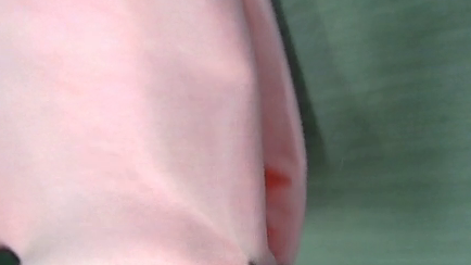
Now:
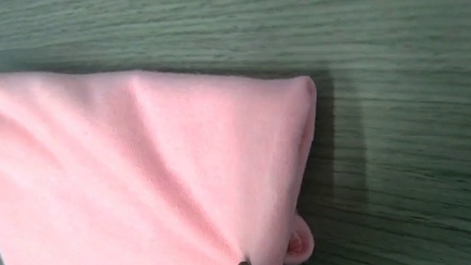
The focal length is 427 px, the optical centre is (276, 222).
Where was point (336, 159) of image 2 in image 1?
moved
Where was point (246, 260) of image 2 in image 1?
moved
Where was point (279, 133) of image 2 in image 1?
moved
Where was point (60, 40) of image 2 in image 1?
out of view
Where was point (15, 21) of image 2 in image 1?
out of view
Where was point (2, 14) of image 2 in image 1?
out of view
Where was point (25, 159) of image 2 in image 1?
out of view
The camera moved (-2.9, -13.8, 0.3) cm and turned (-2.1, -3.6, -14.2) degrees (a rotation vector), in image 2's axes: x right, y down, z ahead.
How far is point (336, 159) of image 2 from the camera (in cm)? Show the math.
Match in image 1: it moved, so can't triangulate
Estimated depth ≈ 12.0 cm
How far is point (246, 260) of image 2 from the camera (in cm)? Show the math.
Match in image 1: it moved, so can't triangulate
Estimated depth ≈ 13.5 cm
